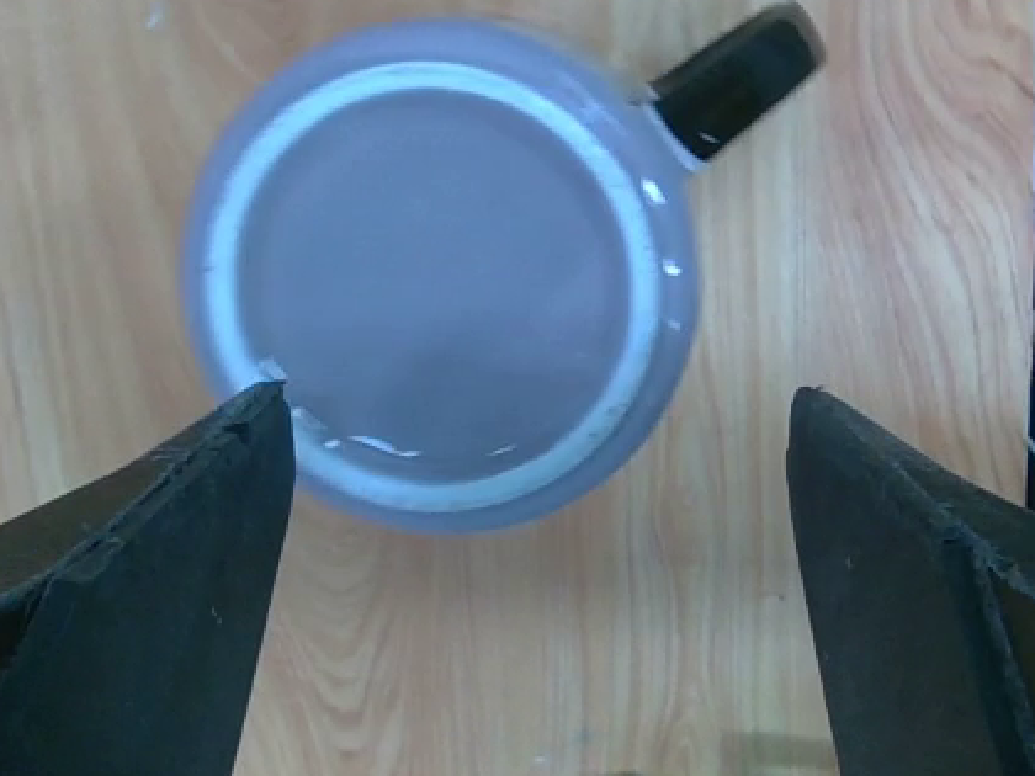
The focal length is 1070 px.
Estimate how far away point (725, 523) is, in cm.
25.7
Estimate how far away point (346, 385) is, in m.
0.169
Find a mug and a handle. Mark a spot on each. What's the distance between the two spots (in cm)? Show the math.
Mug: at (439, 240), depth ≈ 16.5 cm
Handle: at (757, 62), depth ≈ 18.2 cm
Difference across the image ≈ 6.1 cm
Depth difference = 18.2 - 16.5 = 1.7 cm
Distance = √(difference across the image² + depth difference²) = √(6.1² + 1.7²) = 6.3 cm
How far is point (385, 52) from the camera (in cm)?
15.8
